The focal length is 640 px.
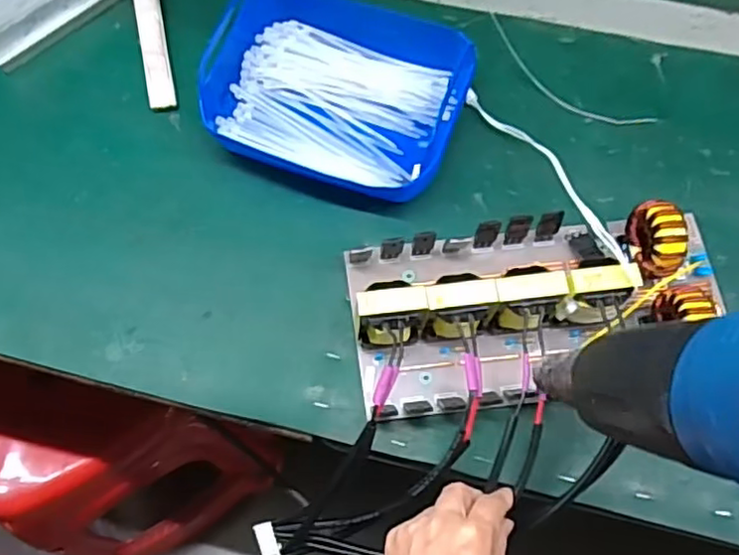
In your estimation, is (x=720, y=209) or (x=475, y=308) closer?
(x=475, y=308)

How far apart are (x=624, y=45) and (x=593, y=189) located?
145mm

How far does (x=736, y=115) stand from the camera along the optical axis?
54.2cm

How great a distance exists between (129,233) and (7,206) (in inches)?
4.08

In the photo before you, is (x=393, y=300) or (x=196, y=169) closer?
(x=393, y=300)

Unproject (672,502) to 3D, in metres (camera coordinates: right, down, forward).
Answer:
(0.199, 0.150, 0.421)

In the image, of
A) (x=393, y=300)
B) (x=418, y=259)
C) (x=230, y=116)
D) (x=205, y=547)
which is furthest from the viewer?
(x=205, y=547)

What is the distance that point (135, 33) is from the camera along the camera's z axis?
559mm

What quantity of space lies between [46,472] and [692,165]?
2.266 ft

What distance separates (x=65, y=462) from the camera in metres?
0.674

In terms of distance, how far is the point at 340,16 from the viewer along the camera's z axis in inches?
21.70

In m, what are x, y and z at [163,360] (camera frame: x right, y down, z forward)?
(-0.150, 0.061, 0.450)

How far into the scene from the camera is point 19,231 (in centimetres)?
49.2

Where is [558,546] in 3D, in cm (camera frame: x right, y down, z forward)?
(33.9, 48.8, 113.0)

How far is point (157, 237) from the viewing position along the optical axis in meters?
0.492

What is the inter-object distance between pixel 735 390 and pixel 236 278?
0.341 m

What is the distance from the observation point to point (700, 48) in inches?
22.50

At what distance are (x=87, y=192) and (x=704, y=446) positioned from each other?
458 millimetres

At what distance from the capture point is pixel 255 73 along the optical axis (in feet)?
1.760

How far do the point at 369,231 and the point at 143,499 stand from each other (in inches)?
31.21

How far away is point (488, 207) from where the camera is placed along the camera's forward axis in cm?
50.4

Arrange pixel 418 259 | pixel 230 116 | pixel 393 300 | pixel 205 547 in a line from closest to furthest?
pixel 393 300 < pixel 418 259 < pixel 230 116 < pixel 205 547

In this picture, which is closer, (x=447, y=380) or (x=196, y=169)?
(x=447, y=380)
